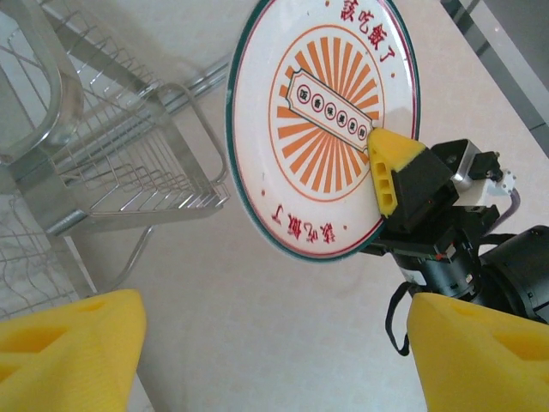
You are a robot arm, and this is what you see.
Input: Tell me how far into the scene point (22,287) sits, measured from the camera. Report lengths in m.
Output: 0.556 m
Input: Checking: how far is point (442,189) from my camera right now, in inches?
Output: 10.3 in
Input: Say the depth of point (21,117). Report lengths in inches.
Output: 8.8 in
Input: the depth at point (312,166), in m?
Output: 0.218 m
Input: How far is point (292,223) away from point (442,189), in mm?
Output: 133 mm
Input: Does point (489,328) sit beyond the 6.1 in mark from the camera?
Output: No
